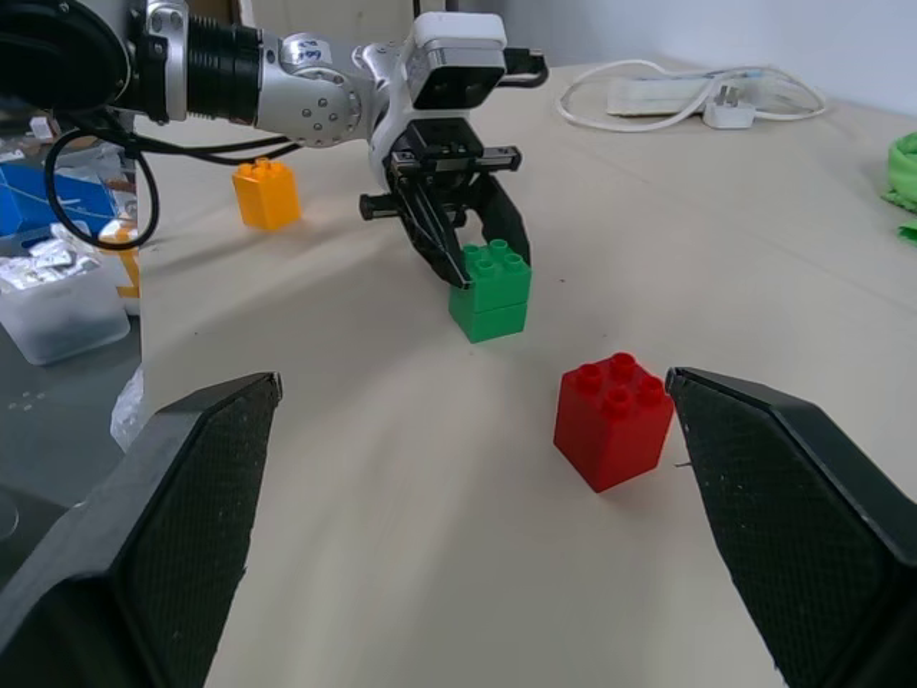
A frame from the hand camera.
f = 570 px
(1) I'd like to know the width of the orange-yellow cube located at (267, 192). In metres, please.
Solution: Best guess: 0.045 m.
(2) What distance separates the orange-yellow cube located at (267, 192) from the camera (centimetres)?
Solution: Maybe 41.0 cm.
